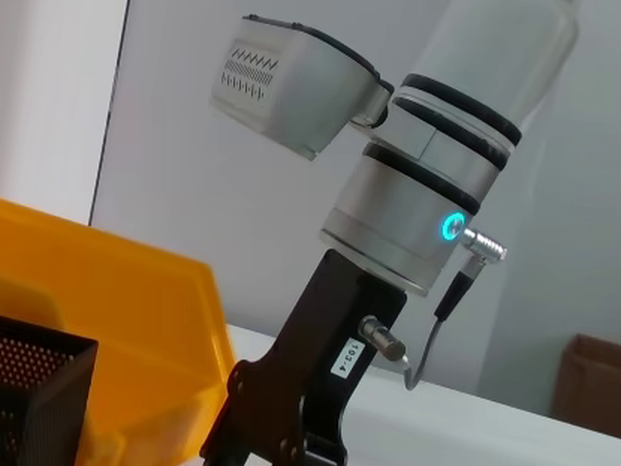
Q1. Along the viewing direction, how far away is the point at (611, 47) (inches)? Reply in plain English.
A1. Approximately 102.4 in.

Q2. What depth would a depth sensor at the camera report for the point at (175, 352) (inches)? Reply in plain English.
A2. Maybe 20.0 in.

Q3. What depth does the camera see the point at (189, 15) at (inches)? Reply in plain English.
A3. 33.7 in or so.

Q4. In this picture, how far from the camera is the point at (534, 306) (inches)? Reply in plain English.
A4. Somewhere near 107.6 in.

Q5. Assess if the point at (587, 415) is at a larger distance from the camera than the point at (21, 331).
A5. yep

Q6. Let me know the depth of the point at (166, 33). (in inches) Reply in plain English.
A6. 33.9 in or so.

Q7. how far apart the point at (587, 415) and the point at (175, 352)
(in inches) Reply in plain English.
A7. They're about 82.3 in apart.

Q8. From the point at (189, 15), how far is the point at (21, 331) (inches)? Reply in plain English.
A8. roughly 21.2 in

